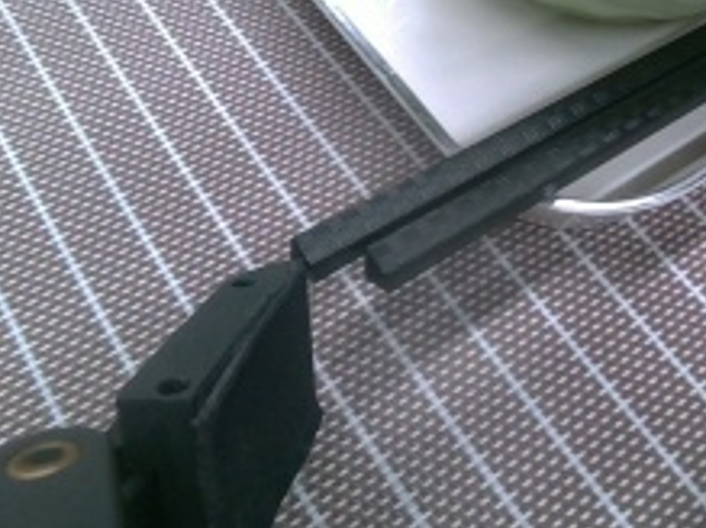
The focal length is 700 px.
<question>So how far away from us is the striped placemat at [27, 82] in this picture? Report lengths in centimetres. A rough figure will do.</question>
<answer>about 16 centimetres</answer>
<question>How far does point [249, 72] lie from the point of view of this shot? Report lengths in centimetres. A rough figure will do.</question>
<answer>about 15 centimetres</answer>
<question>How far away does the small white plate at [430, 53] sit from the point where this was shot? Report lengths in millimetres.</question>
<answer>about 150 millimetres</answer>
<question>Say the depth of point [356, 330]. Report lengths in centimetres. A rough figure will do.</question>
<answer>about 12 centimetres</answer>
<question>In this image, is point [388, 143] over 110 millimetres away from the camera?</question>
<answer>yep</answer>
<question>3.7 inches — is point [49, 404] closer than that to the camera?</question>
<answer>nope</answer>
